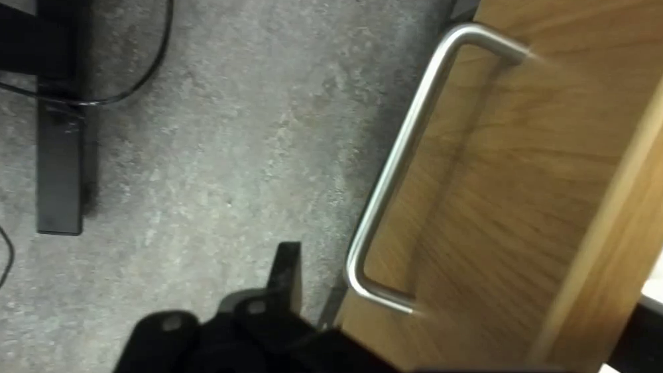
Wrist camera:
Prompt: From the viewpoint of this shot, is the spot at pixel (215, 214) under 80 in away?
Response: Yep

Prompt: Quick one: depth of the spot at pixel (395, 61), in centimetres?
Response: 94.2 cm

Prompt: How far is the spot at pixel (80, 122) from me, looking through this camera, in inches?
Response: 31.3 in

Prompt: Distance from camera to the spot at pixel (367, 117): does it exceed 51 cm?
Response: Yep

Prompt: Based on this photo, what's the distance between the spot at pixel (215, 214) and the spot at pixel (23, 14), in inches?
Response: 18.0 in

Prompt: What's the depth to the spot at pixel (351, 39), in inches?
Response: 36.4 in

